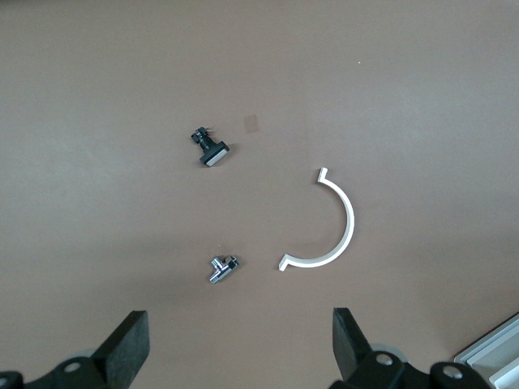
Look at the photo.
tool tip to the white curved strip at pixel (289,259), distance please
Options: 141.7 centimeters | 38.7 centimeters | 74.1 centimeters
38.7 centimeters
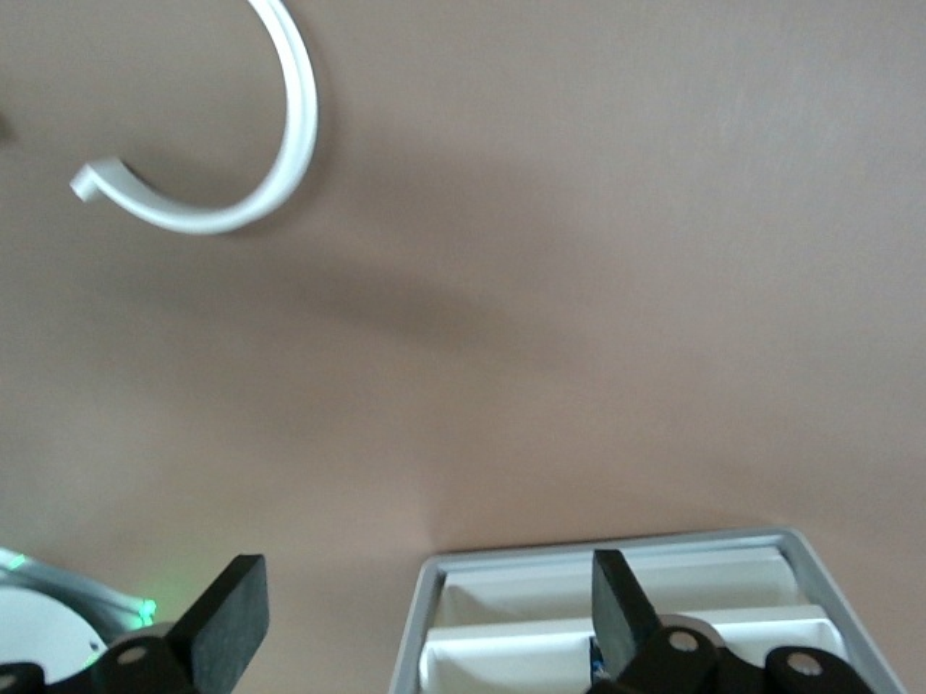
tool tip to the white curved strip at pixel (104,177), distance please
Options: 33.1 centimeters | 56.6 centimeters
33.1 centimeters
